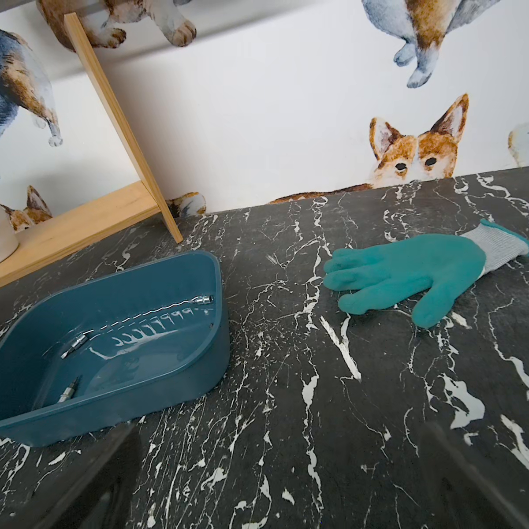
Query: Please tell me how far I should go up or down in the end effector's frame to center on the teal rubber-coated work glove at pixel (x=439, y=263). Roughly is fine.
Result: Down 2 inches.
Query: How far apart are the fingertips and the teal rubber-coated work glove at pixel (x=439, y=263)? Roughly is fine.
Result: 12 inches.
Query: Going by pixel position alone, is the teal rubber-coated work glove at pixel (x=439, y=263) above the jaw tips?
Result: Yes.
